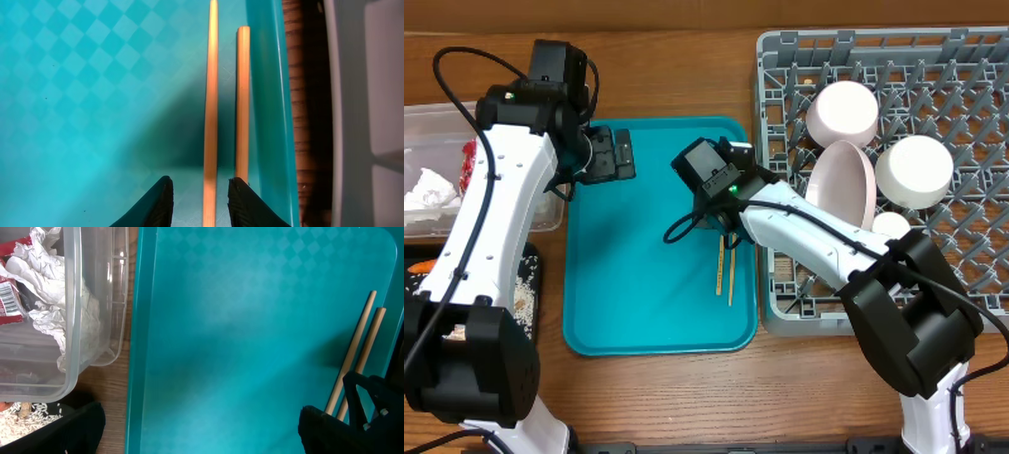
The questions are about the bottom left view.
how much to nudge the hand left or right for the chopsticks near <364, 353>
19.9 centimeters right.

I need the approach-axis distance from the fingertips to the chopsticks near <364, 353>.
The chopsticks near <364, 353>: 14.6 centimeters.

